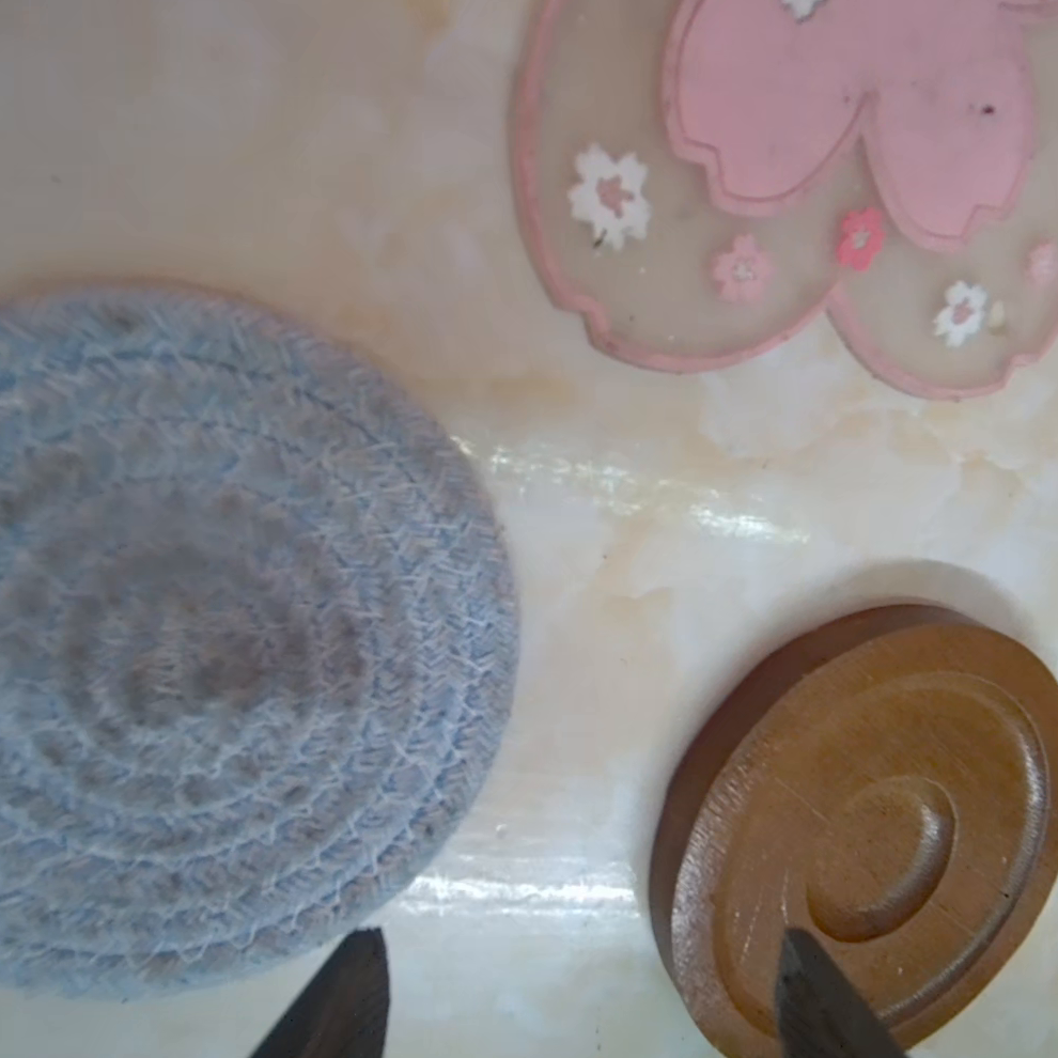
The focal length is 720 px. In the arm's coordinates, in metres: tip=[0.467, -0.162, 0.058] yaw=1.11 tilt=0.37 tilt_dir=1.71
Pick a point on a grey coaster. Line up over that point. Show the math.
Grey coaster: at (128, 662)
Where the gripper would land: (498, 769)
Offset right in the image ≈ -0.057 m
Offset up in the image ≈ 0.031 m
Image right, in the arm's axes = (cos(yaw), sin(yaw)) = (cos(1.11), sin(1.11)) = (0.445, 0.896)
Image up, in the arm's axes = (-sin(yaw), cos(yaw)) = (-0.896, 0.445)
Move = offset right × image right + offset up × image up = -0.057 × (0.445, 0.896) + 0.031 × (-0.896, 0.445) = (-0.053, -0.037) m
New position = tip + move = (0.467, -0.162) + (-0.053, -0.037) = (0.414, -0.199) m
Distance to move = √((-0.053)² + (-0.037)²) = 0.065 m
Lined up already (within 0.02 m)? 0.065 ≥ 0.02, so no
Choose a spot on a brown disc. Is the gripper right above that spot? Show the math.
Brown disc: at (876, 782)
Where the gripper would land: (498, 769)
Offset right in the image ≈ 0.084 m
Offset up in the image ≈ -0.013 m
Image right, in the arm's axes = (cos(yaw), sin(yaw)) = (cos(1.11), sin(1.11)) = (0.445, 0.896)
Image up, in the arm's axes = (-sin(yaw), cos(yaw)) = (-0.896, 0.445)
Move = offset right × image right + offset up × image up = 0.084 × (0.445, 0.896) + (-0.013) × (-0.896, 0.445) = (0.049, 0.069) m
New position = tip + move = (0.467, -0.162) + (0.049, 0.069) = (0.516, -0.093) m
Distance to move = √(0.049² + 0.069²) = 0.085 m
Lined up (within 0.02 m)? 0.085 ≥ 0.02, so no
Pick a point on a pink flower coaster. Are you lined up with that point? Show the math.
Pink flower coaster: at (826, 100)
Where the gripper would land: (498, 769)
Offset right in the image ≈ 0.059 m
Offset up in the image ≈ 0.112 m
Image right, in the arm's axes = (cos(yaw), sin(yaw)) = (cos(1.11), sin(1.11)) = (0.445, 0.896)
Image up, in the arm's axes = (-sin(yaw), cos(yaw)) = (-0.896, 0.445)
Move = offset right × image right + offset up × image up = 0.059 × (0.445, 0.896) + 0.112 × (-0.896, 0.445) = (-0.074, 0.103) m
New position = tip + move = (0.467, -0.162) + (-0.074, 0.103) = (0.393, -0.059) m
Distance to move = √((-0.074)² + 0.103²) = 0.127 m
Lined up (within 0.02 m)? 0.127 ≥ 0.02, so no
